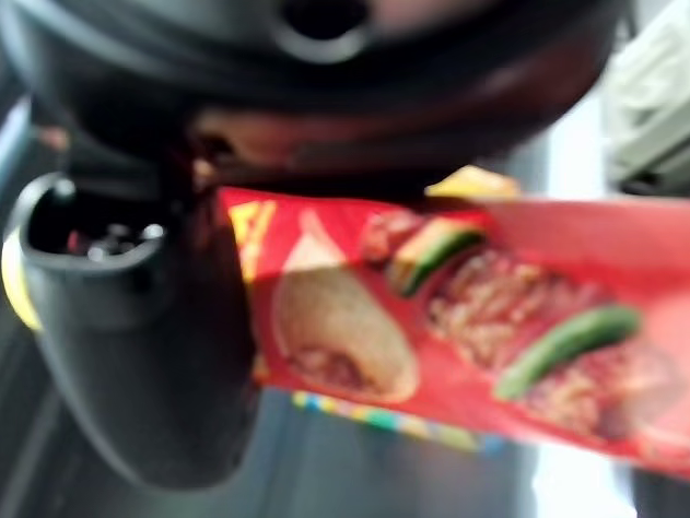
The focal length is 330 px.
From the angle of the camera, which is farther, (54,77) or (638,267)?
(638,267)

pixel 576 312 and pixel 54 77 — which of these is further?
pixel 576 312

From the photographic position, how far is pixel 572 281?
0.07 metres

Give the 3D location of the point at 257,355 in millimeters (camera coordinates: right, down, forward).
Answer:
(-23, 26, 86)

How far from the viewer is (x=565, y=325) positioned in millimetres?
72

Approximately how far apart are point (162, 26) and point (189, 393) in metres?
0.07

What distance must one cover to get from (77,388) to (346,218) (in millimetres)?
69

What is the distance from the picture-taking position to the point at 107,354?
63 mm

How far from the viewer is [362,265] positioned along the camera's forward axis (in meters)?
0.08

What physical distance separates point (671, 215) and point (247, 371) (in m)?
0.10

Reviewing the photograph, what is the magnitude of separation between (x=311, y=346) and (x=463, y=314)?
38mm

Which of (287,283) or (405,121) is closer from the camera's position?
(405,121)

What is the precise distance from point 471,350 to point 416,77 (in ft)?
0.19

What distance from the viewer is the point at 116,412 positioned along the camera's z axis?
69 millimetres

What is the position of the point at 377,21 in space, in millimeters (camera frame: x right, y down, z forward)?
(4, -31, 45)

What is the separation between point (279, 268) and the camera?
0.275 ft

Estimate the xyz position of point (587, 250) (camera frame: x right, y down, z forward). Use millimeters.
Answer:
(52, -2, 71)

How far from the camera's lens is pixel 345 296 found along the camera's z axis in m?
0.08

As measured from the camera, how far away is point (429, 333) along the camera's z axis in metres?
0.08

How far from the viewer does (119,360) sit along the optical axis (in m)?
0.06

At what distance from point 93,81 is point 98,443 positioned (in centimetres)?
7.5
